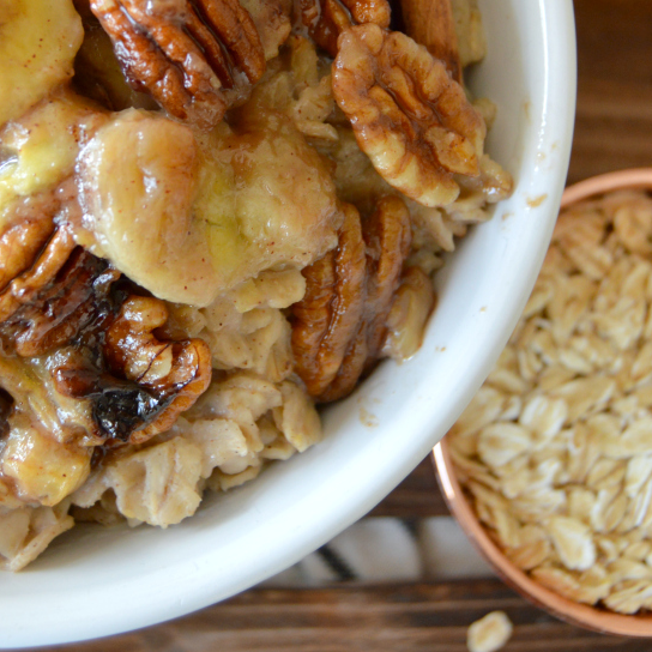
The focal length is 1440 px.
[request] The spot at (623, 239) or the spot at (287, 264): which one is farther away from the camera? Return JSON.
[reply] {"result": "spot at (623, 239)"}
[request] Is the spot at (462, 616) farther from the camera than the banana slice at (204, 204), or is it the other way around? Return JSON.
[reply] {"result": "spot at (462, 616)"}
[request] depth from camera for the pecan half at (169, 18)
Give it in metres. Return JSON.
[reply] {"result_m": 0.176}
